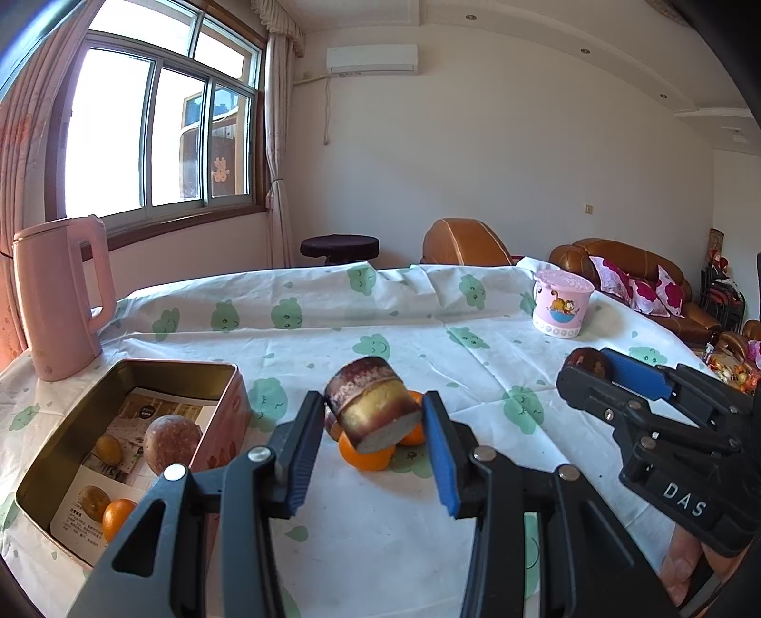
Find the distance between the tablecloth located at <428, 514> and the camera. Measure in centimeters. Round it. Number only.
15
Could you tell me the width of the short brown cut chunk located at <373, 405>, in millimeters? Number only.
30
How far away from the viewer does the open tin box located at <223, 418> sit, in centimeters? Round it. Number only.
18
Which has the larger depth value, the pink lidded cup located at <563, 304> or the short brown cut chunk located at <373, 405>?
pink lidded cup
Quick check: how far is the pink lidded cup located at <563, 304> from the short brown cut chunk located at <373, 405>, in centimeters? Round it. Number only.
38
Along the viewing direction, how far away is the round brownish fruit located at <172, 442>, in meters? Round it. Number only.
0.14
